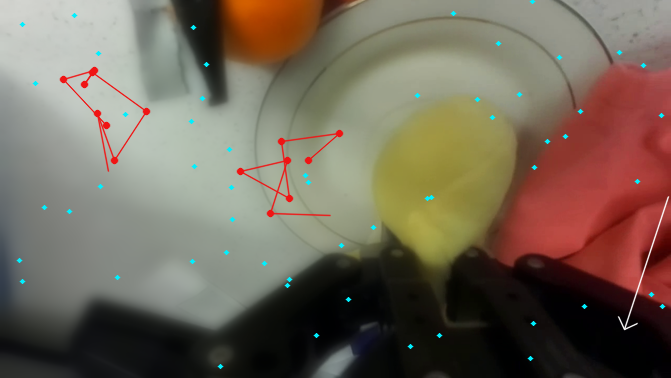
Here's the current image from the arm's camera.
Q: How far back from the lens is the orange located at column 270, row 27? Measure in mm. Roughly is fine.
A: 107mm
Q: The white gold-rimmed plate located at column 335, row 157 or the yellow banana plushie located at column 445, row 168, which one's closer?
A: The yellow banana plushie
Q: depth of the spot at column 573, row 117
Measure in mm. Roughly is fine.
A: 150mm
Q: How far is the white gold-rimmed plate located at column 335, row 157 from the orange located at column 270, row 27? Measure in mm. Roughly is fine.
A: 88mm
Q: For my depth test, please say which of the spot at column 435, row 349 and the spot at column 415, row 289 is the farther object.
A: The spot at column 415, row 289
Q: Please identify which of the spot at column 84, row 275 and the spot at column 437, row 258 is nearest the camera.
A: The spot at column 437, row 258
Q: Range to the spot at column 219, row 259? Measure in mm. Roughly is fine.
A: 250mm
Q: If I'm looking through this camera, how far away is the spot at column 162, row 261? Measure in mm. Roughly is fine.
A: 252mm
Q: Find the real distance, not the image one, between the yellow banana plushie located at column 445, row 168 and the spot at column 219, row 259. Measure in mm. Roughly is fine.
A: 173mm
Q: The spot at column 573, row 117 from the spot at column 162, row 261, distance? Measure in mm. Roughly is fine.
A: 242mm
